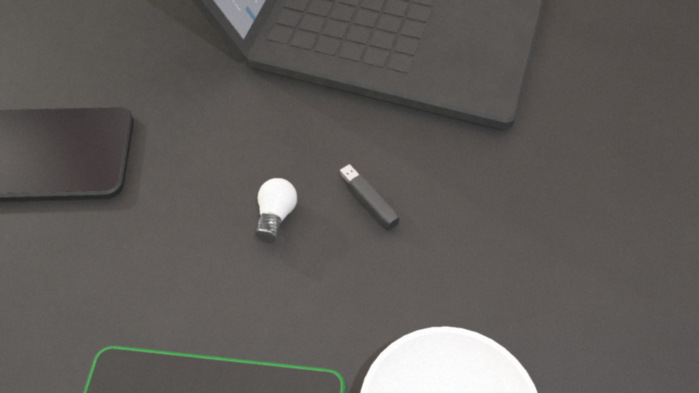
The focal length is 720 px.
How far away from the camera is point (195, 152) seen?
505 mm

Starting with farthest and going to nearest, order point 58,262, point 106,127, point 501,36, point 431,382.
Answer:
point 501,36
point 106,127
point 58,262
point 431,382

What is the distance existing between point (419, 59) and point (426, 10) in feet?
0.175

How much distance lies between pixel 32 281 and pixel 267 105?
7.84 inches

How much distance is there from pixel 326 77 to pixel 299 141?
5.6 cm

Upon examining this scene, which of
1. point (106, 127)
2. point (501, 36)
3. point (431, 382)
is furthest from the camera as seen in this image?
point (501, 36)

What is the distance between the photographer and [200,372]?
409 millimetres

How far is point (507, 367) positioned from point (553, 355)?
0.156ft

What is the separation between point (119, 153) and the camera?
19.43 inches

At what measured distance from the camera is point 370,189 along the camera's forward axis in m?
0.475

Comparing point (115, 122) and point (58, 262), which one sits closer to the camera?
point (58, 262)

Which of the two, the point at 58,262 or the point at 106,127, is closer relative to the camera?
the point at 58,262

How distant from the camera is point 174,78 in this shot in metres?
0.544

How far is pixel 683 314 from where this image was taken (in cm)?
44.3

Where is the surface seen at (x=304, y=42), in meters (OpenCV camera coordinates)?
(-0.034, -0.117, 0.549)

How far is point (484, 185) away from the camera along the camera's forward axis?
19.45 inches

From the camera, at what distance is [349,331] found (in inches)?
17.05

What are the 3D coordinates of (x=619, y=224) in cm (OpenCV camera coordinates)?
(17.8, 1.9, 47.9)

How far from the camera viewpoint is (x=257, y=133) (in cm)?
51.6

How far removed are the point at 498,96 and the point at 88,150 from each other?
0.291 metres

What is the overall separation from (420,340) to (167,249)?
0.174 m

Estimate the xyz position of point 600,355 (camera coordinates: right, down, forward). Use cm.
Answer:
(14.8, 9.4, 42.8)

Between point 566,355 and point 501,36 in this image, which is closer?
point 566,355
